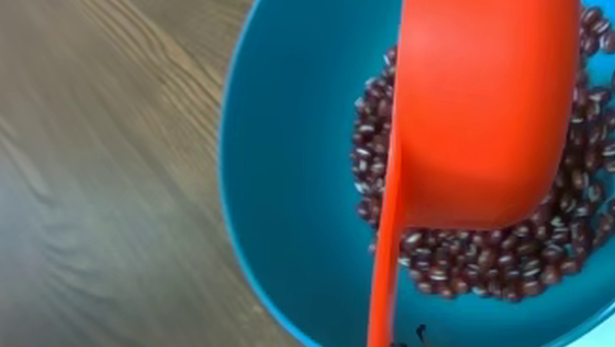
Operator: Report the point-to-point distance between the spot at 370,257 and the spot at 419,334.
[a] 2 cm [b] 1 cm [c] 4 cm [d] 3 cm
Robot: c
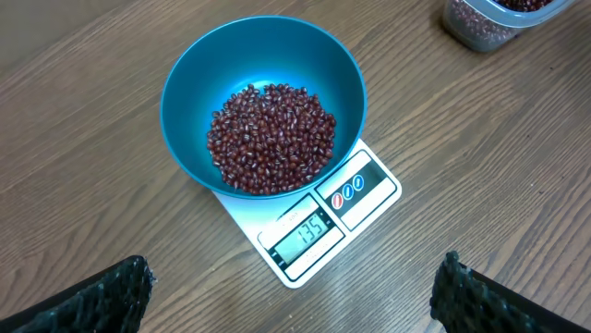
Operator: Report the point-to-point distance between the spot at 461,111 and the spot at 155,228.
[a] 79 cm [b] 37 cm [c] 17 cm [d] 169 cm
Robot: b
